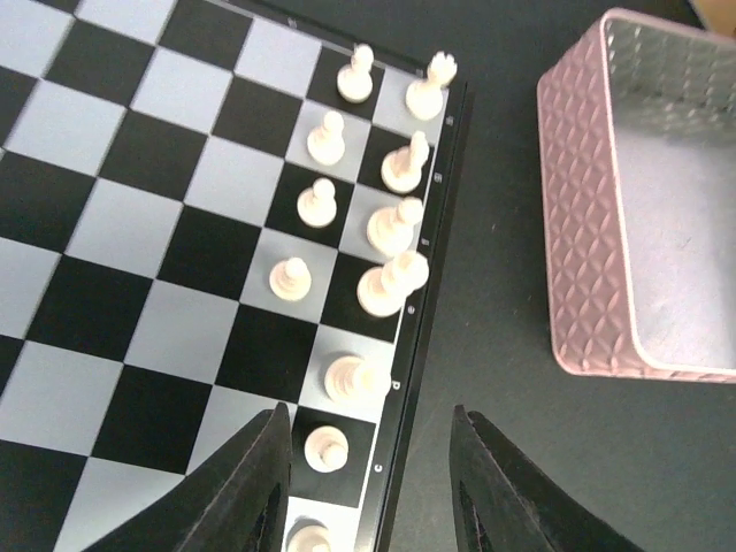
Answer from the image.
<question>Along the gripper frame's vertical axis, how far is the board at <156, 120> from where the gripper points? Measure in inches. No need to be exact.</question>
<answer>2 in up</answer>
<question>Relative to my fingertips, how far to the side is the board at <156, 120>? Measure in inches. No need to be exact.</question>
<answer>3 in left</answer>
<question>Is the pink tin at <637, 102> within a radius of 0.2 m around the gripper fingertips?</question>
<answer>no</answer>
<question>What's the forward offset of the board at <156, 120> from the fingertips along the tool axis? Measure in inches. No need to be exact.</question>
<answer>5 in</answer>
